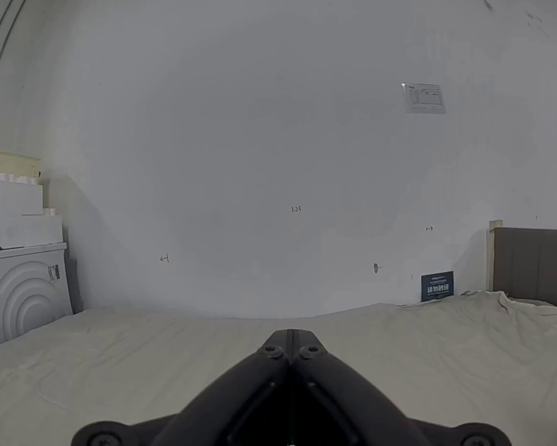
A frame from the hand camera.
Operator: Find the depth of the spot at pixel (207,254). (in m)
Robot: The distance from the camera to the spot at pixel (207,254) is 1.209 m.
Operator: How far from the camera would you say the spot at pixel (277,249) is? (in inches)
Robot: The spot at pixel (277,249) sits 46.5 in from the camera.
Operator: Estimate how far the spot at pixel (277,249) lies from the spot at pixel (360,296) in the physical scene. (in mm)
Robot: The real-world distance between the spot at pixel (360,296) and the spot at pixel (277,249) is approximately 426 mm.
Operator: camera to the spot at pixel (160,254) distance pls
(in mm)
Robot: The range from the camera to the spot at pixel (160,254) is 1232 mm.
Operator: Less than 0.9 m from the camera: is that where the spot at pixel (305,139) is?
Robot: No
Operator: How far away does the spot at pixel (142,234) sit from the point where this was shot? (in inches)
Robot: In this image, the depth of the spot at pixel (142,234) is roughly 48.9 in.
